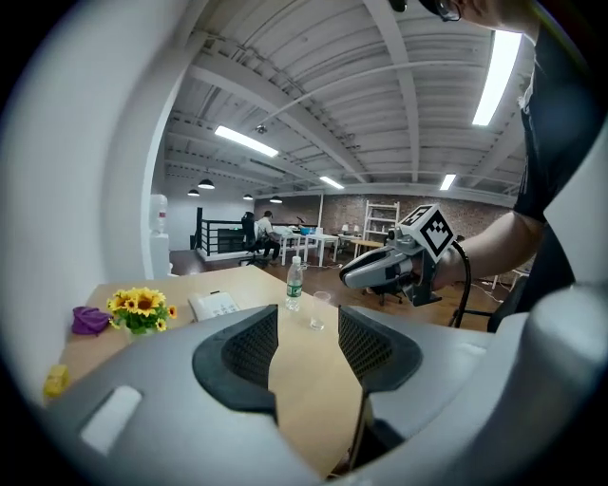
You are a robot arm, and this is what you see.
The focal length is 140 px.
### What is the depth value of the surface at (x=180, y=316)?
0.38 meters

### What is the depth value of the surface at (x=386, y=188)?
4.44 meters

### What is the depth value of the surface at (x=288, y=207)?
6.06 meters

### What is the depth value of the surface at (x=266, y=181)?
5.44 meters

